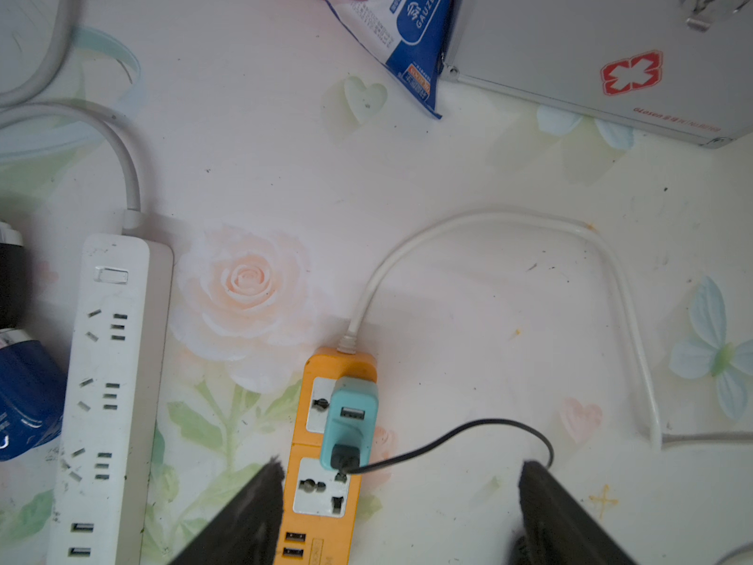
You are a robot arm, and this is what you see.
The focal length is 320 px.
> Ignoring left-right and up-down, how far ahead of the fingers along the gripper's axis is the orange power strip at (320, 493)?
2.8 inches
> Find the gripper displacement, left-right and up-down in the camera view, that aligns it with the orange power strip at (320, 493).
left: 2.2 inches and down: 4.6 inches
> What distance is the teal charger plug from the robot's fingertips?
3.1 inches
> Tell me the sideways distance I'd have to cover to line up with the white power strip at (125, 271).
left: 7.1 inches
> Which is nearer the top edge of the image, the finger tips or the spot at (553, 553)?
the finger tips
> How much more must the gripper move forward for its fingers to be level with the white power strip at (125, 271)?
4.9 inches
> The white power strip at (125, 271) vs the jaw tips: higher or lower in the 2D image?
higher
